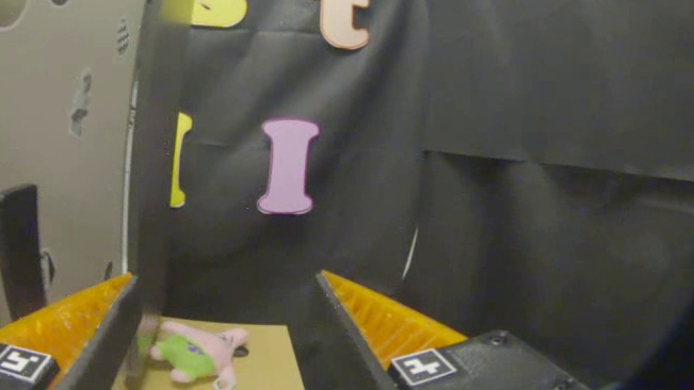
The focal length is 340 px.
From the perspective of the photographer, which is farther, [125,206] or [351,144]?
[351,144]

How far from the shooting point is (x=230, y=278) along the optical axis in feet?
3.199

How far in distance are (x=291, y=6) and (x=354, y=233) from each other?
78.5cm

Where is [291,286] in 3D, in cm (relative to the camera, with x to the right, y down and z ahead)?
(-15.3, 32.7, 103.4)

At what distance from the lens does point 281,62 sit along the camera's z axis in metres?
0.867

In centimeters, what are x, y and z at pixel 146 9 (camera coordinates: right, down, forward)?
(-24.0, -27.4, 32.1)

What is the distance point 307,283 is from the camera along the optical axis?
3.426 ft

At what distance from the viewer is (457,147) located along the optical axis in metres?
0.901

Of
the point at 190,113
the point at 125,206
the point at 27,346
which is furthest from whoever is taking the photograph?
the point at 190,113

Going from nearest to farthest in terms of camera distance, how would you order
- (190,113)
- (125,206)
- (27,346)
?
(27,346)
(125,206)
(190,113)

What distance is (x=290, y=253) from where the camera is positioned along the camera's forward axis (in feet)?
3.295

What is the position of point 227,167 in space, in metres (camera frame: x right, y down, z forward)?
(-0.325, -0.084, 0.896)

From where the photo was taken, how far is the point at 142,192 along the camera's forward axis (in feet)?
1.312

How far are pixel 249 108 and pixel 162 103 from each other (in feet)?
1.430

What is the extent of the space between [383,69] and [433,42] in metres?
0.201

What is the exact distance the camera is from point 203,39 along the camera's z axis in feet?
2.571

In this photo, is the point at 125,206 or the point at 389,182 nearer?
the point at 125,206

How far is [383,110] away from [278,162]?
35.2 centimetres

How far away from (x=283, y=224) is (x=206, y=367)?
51.5 cm

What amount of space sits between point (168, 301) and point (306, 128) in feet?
2.435

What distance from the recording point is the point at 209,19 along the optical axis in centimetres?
77.8

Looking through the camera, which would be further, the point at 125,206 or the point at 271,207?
the point at 271,207

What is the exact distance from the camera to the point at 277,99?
0.896 metres
